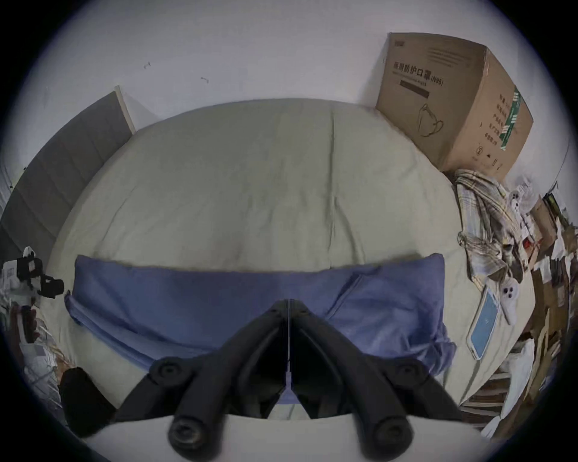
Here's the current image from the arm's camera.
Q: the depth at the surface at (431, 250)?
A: 0.236 metres
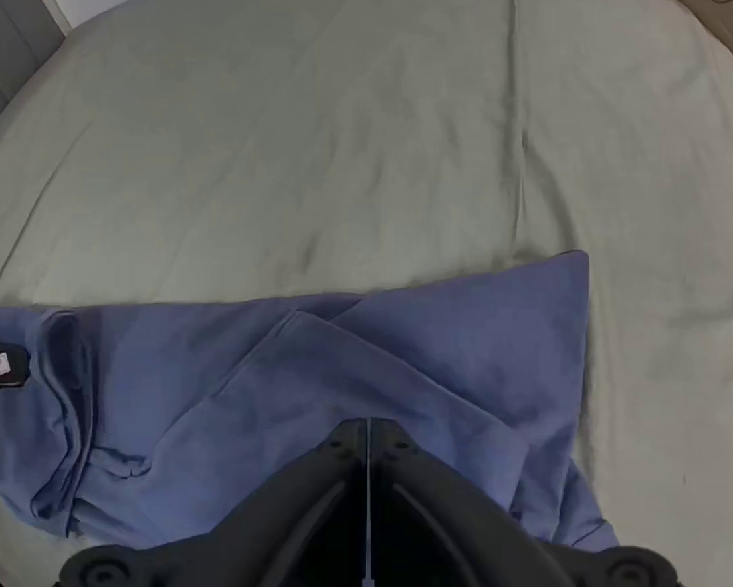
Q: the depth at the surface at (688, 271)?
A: 0.191 metres
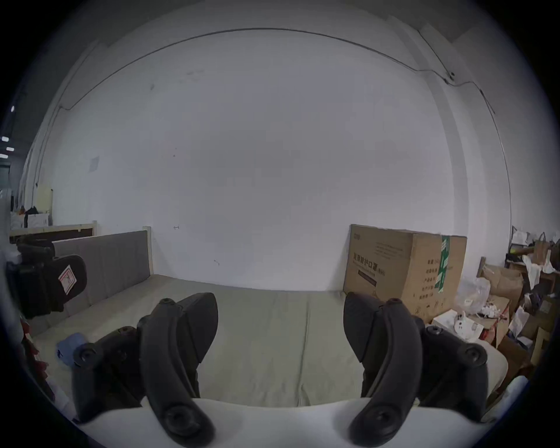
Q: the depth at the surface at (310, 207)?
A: 1.103 metres
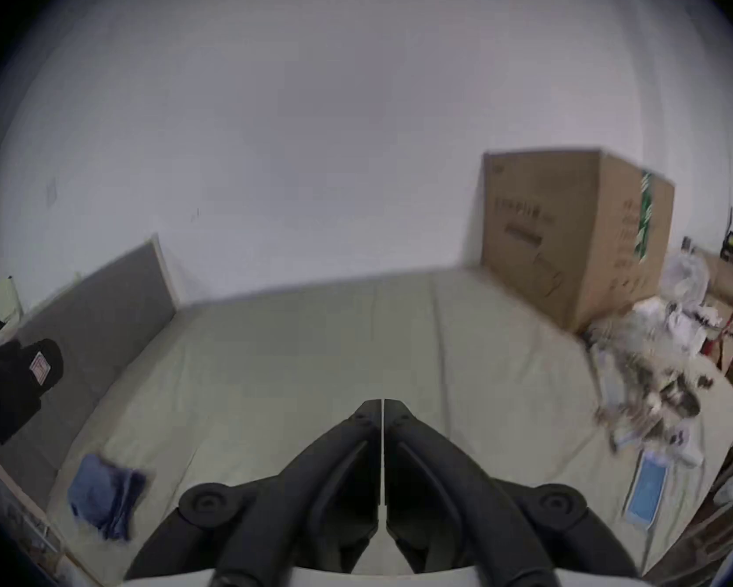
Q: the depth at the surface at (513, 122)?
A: 0.795 metres
